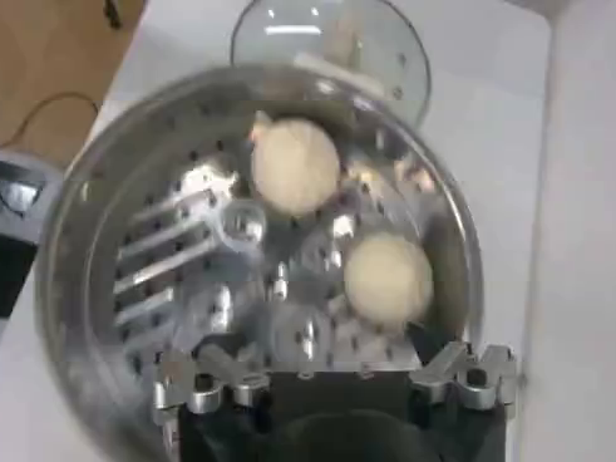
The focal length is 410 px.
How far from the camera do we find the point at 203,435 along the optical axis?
0.373ft

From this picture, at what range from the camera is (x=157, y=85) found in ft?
1.75

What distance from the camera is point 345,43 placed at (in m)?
0.50

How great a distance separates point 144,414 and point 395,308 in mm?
200

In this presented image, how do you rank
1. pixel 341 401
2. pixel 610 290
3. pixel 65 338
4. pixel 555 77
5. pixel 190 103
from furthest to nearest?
1. pixel 555 77
2. pixel 610 290
3. pixel 190 103
4. pixel 65 338
5. pixel 341 401

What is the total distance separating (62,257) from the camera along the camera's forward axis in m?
0.26

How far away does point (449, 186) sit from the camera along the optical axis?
307 mm

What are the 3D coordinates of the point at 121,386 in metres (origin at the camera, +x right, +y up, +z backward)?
(-0.136, -0.113, -0.294)

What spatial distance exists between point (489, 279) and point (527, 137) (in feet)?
0.74

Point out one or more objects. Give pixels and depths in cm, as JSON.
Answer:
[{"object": "steamer", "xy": [72, 226], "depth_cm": 27.3}]

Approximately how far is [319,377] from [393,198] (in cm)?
24.5

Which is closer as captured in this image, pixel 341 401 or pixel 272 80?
pixel 341 401

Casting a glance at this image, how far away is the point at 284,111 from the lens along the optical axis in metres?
0.35

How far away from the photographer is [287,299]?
0.33 metres

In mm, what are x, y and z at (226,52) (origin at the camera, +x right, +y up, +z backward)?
(-112, 245, -562)

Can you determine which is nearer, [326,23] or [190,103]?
[190,103]

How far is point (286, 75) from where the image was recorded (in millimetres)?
310

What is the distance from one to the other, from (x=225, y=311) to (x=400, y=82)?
42.6 centimetres
